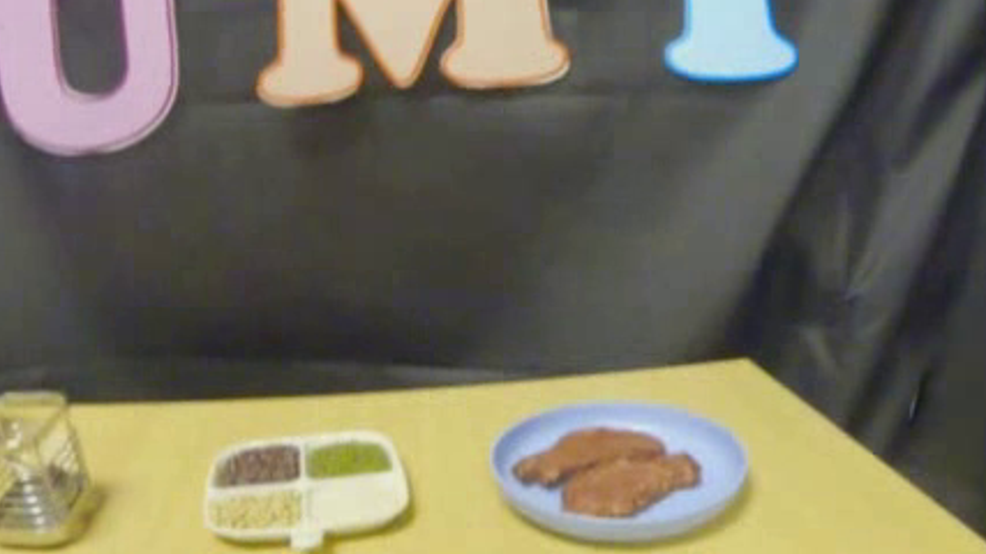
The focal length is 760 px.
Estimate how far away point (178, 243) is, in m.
0.825
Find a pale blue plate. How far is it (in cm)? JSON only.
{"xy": [682, 430], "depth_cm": 56.2}
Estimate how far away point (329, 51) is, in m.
0.747
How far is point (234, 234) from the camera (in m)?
0.824
